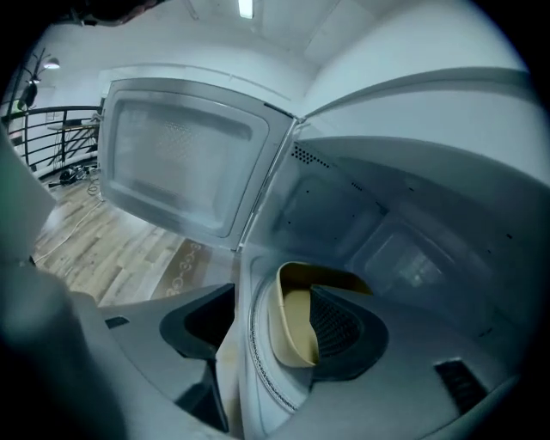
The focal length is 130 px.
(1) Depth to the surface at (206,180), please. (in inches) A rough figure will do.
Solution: 7 inches
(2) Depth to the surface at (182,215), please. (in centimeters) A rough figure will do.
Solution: 20 centimeters
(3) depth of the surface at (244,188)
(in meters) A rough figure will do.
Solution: 0.19 meters
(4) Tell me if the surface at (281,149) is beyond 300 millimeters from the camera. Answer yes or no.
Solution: no
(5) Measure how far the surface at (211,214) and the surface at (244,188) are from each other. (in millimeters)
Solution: 75 millimeters
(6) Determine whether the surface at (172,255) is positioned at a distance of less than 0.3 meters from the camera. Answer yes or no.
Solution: yes
